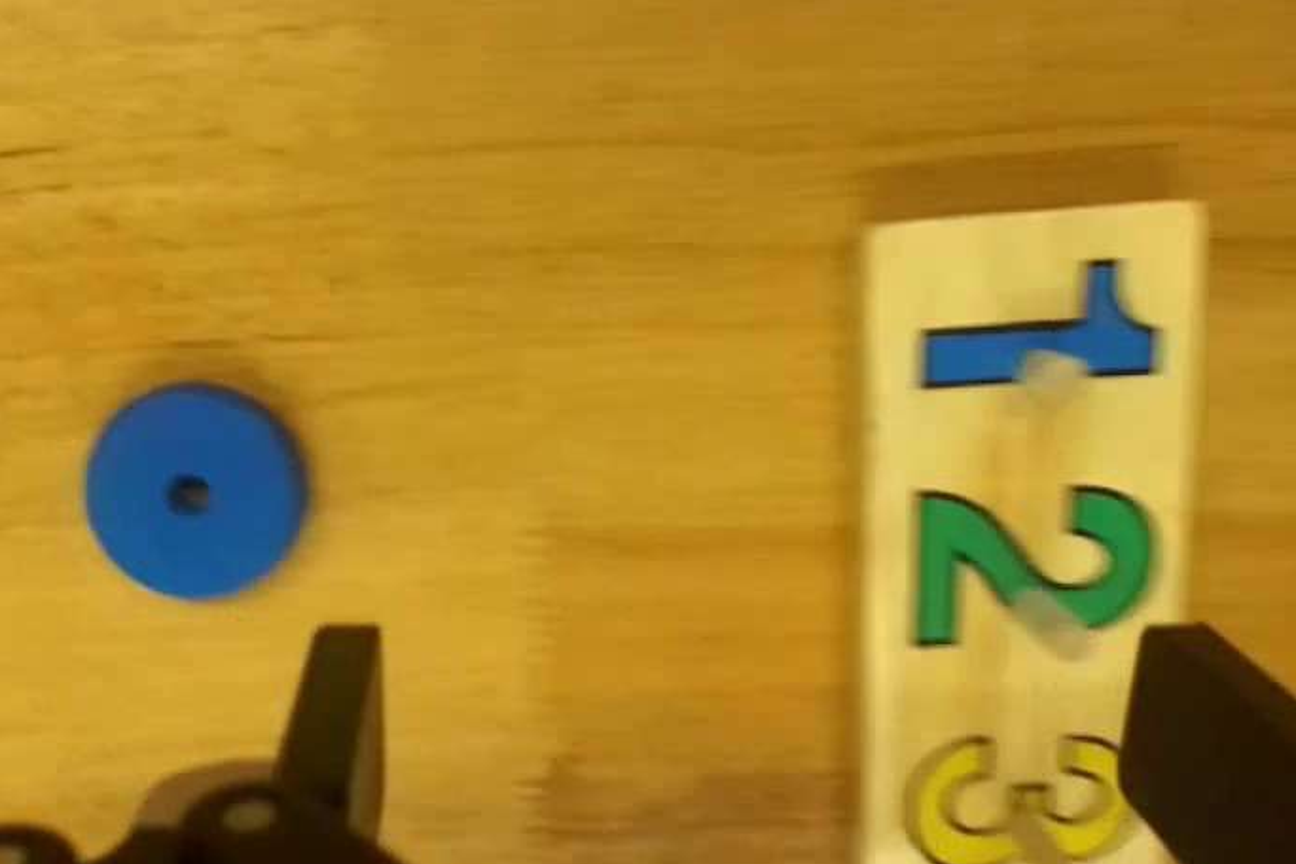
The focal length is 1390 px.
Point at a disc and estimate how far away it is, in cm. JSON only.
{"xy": [192, 544], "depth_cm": 24.6}
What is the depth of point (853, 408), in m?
0.244
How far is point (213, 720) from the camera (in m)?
0.261
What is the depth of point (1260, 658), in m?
0.255
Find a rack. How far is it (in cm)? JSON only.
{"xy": [1031, 448], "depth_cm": 24.3}
